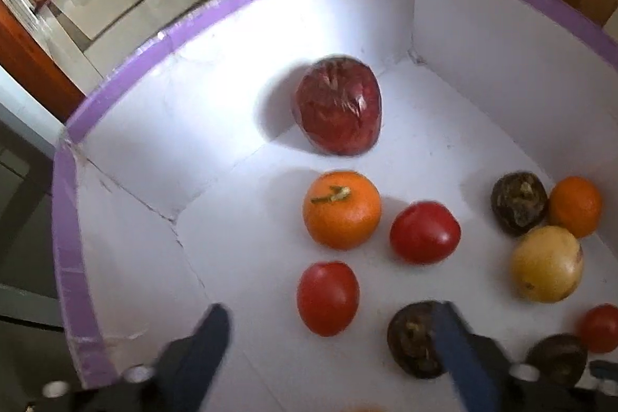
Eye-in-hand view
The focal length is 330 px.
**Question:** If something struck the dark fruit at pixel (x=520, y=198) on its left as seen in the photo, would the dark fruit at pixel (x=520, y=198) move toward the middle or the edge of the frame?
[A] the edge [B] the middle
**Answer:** [A] the edge

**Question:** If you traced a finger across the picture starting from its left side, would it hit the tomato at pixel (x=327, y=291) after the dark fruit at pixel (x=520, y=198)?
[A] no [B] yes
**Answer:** [A] no

